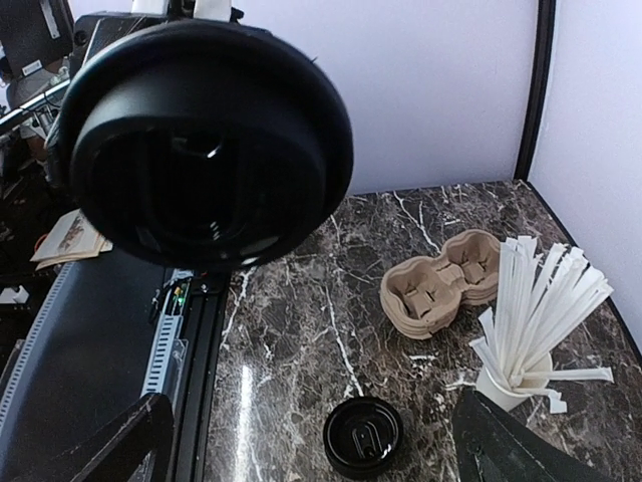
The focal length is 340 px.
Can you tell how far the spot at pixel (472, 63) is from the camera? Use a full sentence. Measured from the camera, the spot at pixel (472, 63) is 62.3 cm away.
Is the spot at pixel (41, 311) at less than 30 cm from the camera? no
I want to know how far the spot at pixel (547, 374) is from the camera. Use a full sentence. The camera depth at the spot at pixel (547, 374) is 30.1 cm.
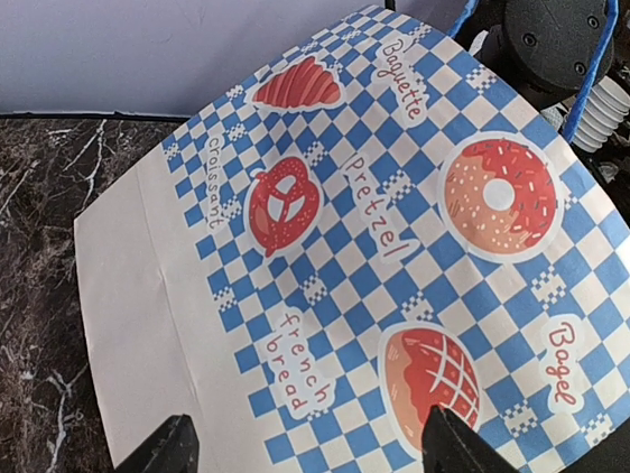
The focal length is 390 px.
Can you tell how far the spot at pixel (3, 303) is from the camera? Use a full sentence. Measured from the camera, the spot at pixel (3, 303) is 31.5 cm away.
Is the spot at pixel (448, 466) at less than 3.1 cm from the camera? no
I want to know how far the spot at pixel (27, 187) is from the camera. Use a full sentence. The camera depth at the spot at pixel (27, 187) is 40.7 cm.
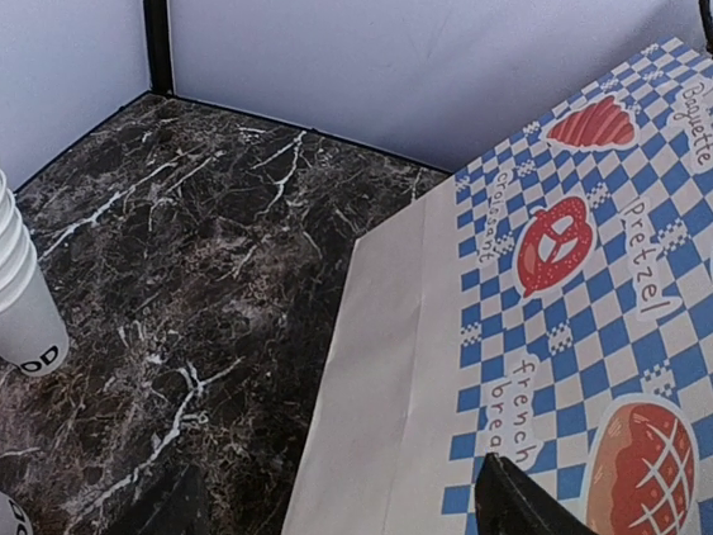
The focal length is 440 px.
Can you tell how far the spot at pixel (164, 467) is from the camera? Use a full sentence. Measured from the camera, the spot at pixel (164, 467) is 28.3 cm away.
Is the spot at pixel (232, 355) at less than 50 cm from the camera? yes
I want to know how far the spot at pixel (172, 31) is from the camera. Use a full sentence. The camera depth at the spot at pixel (172, 31) is 62.1 cm.
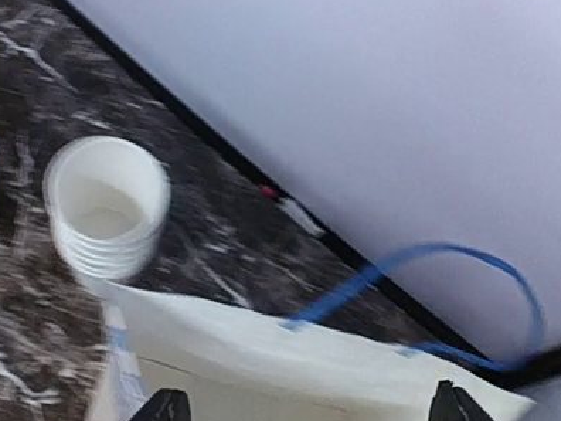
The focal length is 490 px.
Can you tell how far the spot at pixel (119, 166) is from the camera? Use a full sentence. Measured from the camera, the spot at pixel (119, 166) is 37.0 cm away.
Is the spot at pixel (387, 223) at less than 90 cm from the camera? yes
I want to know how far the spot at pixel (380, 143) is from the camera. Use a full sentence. The camera depth at the spot at pixel (380, 143) is 50.8 cm.
